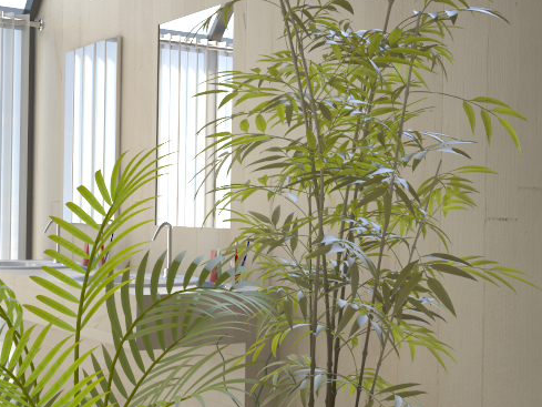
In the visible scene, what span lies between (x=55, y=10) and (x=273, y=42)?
7.36 ft

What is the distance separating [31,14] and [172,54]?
1.73 meters

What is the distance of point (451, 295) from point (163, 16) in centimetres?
213

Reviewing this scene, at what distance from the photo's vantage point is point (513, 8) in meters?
2.50

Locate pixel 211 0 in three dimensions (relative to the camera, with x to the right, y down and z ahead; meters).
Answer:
(-0.23, -0.79, 3.91)

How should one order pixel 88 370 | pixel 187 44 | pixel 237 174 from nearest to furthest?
1. pixel 237 174
2. pixel 187 44
3. pixel 88 370

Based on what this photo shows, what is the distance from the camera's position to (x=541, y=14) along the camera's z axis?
242 centimetres

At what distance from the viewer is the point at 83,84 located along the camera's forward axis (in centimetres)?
496

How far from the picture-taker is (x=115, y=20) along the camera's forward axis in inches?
185

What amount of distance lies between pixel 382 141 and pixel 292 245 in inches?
18.0

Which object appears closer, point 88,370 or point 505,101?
point 505,101

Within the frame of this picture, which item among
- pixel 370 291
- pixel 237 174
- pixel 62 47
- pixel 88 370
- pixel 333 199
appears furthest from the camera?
pixel 62 47

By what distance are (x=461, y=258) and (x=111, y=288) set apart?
2.45 feet

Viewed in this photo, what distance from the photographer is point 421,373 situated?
278 centimetres

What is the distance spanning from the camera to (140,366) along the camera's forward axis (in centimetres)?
198

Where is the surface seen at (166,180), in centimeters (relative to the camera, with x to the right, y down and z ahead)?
(-44, -10, 422)

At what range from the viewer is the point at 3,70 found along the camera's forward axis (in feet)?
18.0

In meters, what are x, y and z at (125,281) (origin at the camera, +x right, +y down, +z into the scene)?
(-0.28, 0.15, 1.97)

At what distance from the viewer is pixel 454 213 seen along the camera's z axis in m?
2.67

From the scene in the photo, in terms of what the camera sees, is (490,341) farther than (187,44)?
No

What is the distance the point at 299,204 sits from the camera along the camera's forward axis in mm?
3337

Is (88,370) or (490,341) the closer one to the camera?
(490,341)

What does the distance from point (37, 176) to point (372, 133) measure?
12.2ft
